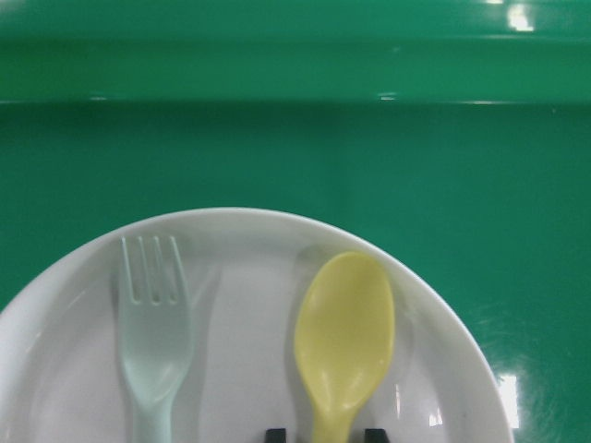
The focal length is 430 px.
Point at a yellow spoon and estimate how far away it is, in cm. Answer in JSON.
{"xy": [345, 332], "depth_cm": 14.8}
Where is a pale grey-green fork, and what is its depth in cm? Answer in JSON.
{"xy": [151, 341], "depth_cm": 15.3}
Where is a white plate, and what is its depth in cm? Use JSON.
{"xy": [240, 276], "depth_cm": 15.7}
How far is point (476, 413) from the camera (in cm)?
14.8
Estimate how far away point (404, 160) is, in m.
0.16
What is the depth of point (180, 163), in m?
0.16
